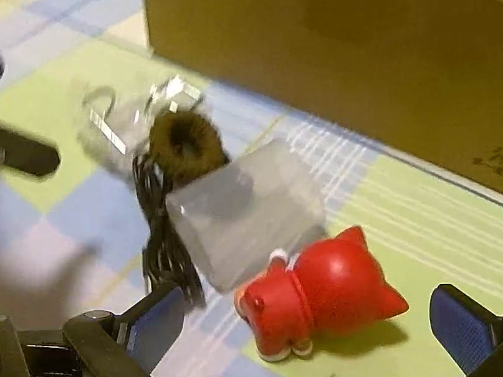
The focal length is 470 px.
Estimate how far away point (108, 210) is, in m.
0.263
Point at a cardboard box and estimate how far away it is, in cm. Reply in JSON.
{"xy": [449, 39], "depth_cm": 25.4}
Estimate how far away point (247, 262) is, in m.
0.234
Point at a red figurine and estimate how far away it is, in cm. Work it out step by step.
Position in the image: (334, 289)
Edge pixels: (249, 324), (380, 266)
Apparent size = √((380 − 249)² + (324 − 266)²) = 143 px
True size ≈ 6.4 cm
Depth = focal length × true size ÷ apparent size = 470 × 6.4 ÷ 143 = 21.0 cm
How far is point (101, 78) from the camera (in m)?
0.357
